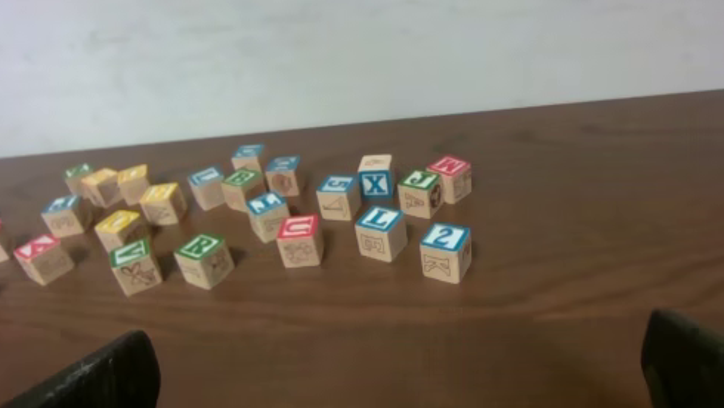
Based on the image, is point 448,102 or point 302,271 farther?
point 448,102

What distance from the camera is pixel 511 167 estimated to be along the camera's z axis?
1.554 feet

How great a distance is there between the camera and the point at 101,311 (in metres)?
0.39

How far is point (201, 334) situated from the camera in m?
0.35

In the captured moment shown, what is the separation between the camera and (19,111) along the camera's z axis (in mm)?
676

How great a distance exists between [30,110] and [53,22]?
0.14 metres

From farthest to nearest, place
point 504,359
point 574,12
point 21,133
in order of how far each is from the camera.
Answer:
point 21,133 → point 574,12 → point 504,359

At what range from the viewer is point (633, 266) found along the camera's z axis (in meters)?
0.33

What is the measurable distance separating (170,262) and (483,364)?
0.926ft

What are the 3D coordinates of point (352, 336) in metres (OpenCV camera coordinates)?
(-0.006, 0.088, 0.323)

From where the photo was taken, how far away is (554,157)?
47.7 cm

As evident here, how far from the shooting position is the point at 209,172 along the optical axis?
498 mm

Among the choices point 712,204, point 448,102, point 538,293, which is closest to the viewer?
point 538,293

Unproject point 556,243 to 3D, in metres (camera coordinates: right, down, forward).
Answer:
(0.152, 0.031, 0.368)

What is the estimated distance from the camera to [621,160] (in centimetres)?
45.2

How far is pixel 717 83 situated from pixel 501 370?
497 millimetres

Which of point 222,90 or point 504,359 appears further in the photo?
point 222,90

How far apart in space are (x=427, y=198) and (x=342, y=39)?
26.4 cm

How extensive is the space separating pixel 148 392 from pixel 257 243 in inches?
13.52

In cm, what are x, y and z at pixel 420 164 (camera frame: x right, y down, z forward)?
(6.2, -4.2, 50.6)

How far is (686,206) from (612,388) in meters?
0.20

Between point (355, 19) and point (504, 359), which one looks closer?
point (504, 359)

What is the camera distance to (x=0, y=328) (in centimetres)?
39.0
